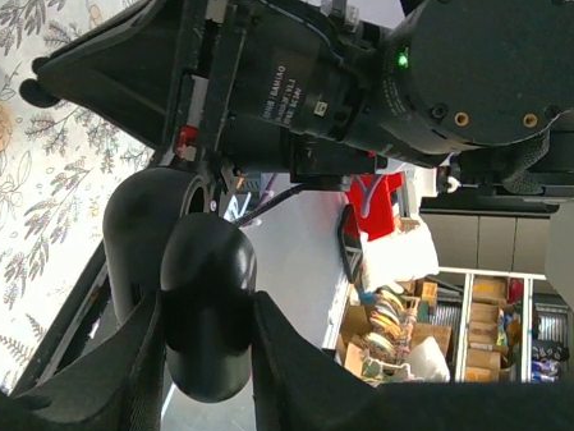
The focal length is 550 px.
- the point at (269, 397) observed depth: 98 mm
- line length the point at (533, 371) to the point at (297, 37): 4065 mm
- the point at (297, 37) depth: 238 mm
